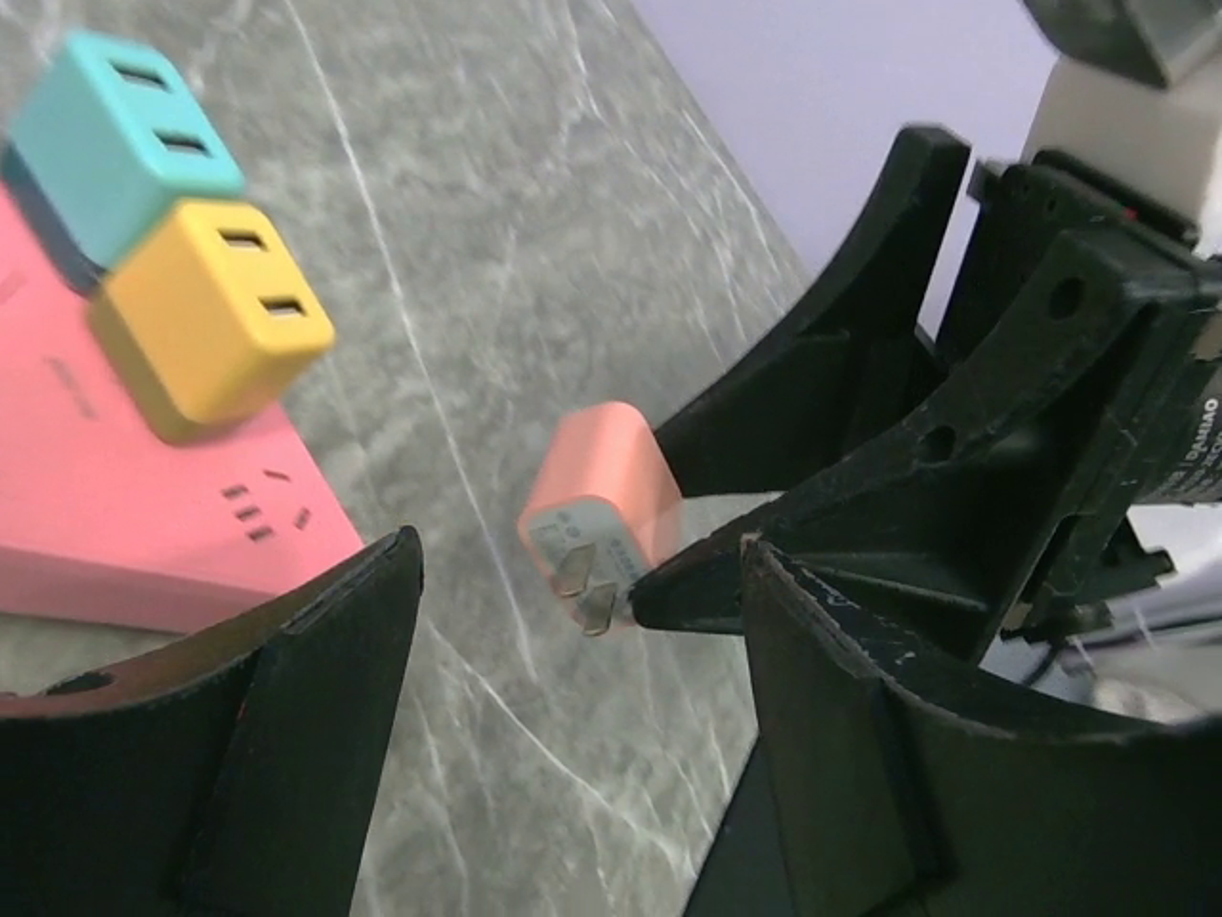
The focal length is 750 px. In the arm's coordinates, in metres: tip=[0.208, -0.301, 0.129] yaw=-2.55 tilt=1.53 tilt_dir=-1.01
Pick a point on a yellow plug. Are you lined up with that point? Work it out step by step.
Yellow plug: pixel (210, 319)
Going straight down, the gripper lands at: (319, 694)
Gap right in the image ≈ -0.072 m
Gap up in the image ≈ 0.045 m
Image right, in the arm's axes = (cos(yaw), sin(yaw)) = (cos(-2.55), sin(-2.55)) = (-0.830, -0.558)
Image up, in the arm's axes = (-sin(yaw), cos(yaw)) = (0.558, -0.830)
Move = gap right × image right + gap up × image up = -0.072 × (-0.830, -0.558) + 0.045 × (0.558, -0.830) = (0.085, 0.003) m
Target = tip + move = (0.208, -0.301) + (0.085, 0.003) = (0.293, -0.298) m
Length of the move = √(0.085² + 0.003²) = 0.085 m
Lined up (within 0.02 m)? 0.085 ≥ 0.02, so no
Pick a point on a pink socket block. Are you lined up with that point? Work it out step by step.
Pink socket block: pixel (134, 530)
Going straight down, the gripper lands at: (319, 694)
Gap right in the image ≈ -0.064 m
Gap up in the image ≈ 0.012 m
Image right, in the arm's axes = (cos(yaw), sin(yaw)) = (cos(-2.55), sin(-2.55)) = (-0.830, -0.558)
Image up, in the arm's axes = (-sin(yaw), cos(yaw)) = (0.558, -0.830)
Move = gap right × image right + gap up × image up = -0.064 × (-0.830, -0.558) + 0.012 × (0.558, -0.830) = (0.060, 0.026) m
Target = tip + move = (0.208, -0.301) + (0.060, 0.026) = (0.268, -0.275) m
Length of the move = √(0.060² + 0.026²) = 0.065 m
Lined up (within 0.02 m)? 0.065 ≥ 0.02, so no
